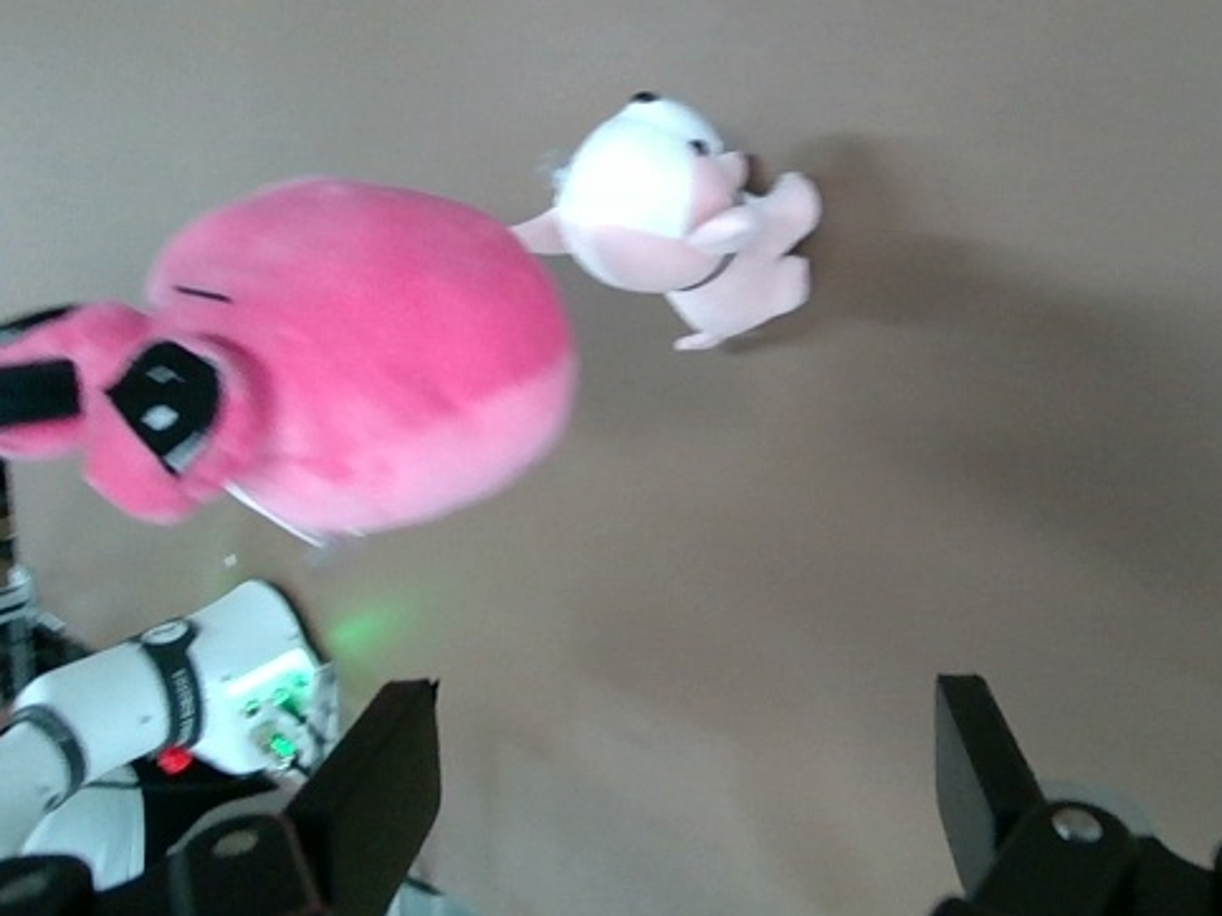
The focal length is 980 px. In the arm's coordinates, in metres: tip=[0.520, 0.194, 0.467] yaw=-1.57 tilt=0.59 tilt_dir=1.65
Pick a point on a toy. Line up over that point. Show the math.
Toy: at (365, 358)
Spot straight below the gripper: (1181, 338)
Gap right in the picture ≈ -0.202 m
Gap up in the picture ≈ 0.028 m (measured parallel to the ground, though from here the point appears below the landing spot)
Picture right, in the arm's axes = (cos(yaw), sin(yaw)) = (cos(-1.57), sin(-1.57)) = (0.001, -1.000)
Picture up, in the arm's axes = (-sin(yaw), cos(yaw)) = (1.000, 0.001)
Move = gap right * picture right + gap up * picture up = -0.202 * (0.001, -1.000) + 0.028 * (1.000, 0.001) = (0.028, 0.202) m
Goal = tip + move = (0.520, 0.194) + (0.028, 0.202) = (0.548, 0.396) m
Length of the move = sqrt(0.028^2 + 0.202^2) = 0.204 m
Lined up before the move (within 0.02 m)? 0.204 >= 0.02, so no
